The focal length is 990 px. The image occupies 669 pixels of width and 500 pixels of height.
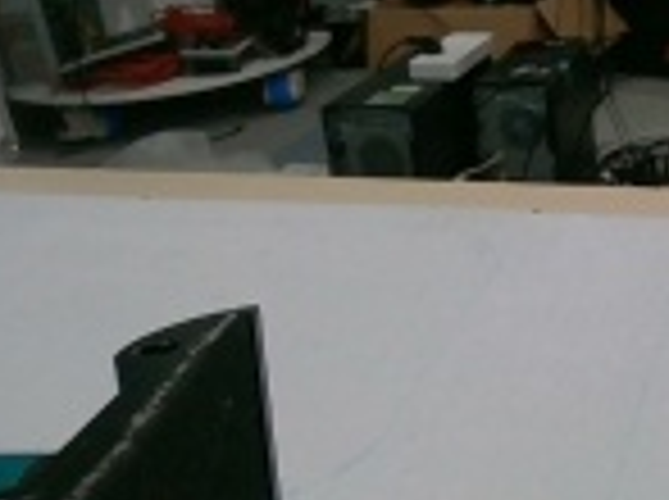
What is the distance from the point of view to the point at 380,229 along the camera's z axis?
16.72 inches

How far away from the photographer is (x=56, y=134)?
293.0 centimetres

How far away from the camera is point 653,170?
202.7 cm

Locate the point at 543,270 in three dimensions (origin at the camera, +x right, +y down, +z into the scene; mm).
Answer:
(79, 7, 363)

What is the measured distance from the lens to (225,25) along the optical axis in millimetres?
3077

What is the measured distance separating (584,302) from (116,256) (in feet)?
0.679

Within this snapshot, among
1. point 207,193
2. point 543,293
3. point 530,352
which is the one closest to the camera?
point 530,352

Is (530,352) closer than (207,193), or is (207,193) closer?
(530,352)

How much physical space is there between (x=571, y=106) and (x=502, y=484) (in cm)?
166.9

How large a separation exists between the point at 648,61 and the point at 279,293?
8.565ft

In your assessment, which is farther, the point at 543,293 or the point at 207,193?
the point at 207,193

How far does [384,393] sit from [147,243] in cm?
18.0

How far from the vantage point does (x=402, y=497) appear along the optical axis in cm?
25.8

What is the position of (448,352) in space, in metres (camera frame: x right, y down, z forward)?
(0.038, 0.034, 0.323)

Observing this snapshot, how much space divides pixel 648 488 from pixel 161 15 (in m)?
2.950

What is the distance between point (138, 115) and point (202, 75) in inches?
8.57

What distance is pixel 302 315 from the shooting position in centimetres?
36.4

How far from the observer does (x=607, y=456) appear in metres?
0.256

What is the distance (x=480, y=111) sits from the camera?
1.750 m

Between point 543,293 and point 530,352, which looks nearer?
point 530,352

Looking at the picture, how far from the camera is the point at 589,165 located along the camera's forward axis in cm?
193.0

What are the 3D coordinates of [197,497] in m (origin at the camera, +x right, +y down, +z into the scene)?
(-0.011, 0.022, 0.089)

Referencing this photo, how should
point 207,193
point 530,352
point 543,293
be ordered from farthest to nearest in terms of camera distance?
point 207,193
point 543,293
point 530,352
